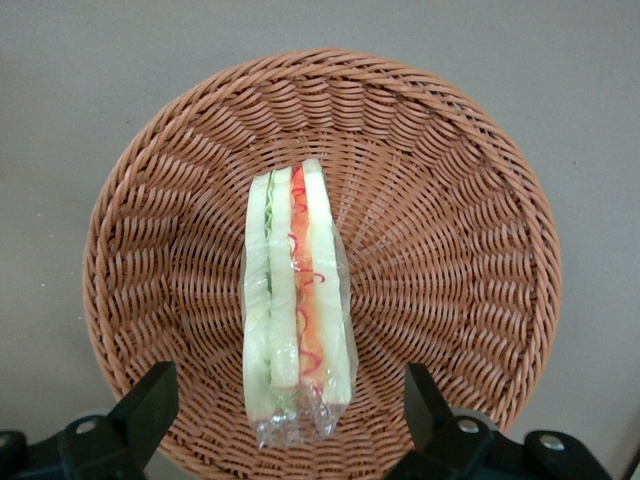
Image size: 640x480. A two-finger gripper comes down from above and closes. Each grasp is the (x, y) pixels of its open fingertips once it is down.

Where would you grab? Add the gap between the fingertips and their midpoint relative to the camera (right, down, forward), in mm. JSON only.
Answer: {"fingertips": [[232, 369], [372, 328]], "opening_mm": 75, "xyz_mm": [-11, 52, 196]}

